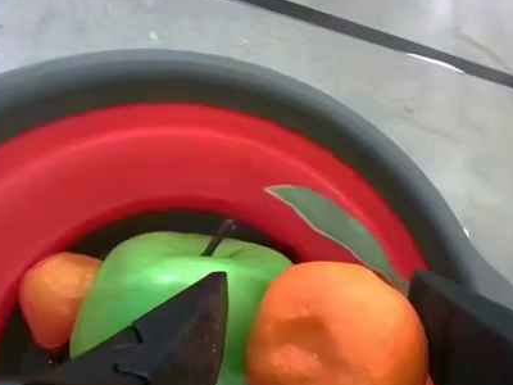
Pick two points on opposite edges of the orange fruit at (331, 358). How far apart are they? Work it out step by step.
True size ~ 4.1 cm
Edge pixels: (246, 358), (426, 358)
Size in pixels = 426 - 246 = 180 px
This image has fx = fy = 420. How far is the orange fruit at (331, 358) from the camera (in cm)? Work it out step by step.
Depth = focal length * true size / size in pixels = 420 * 4.1 / 180 = 9.6 cm
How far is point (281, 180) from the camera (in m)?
0.17
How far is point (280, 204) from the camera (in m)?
0.17
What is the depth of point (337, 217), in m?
0.17
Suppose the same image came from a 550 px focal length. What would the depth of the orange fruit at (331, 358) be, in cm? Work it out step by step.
Depth = focal length * true size / size in pixels = 550 * 4.1 / 180 = 12.5 cm
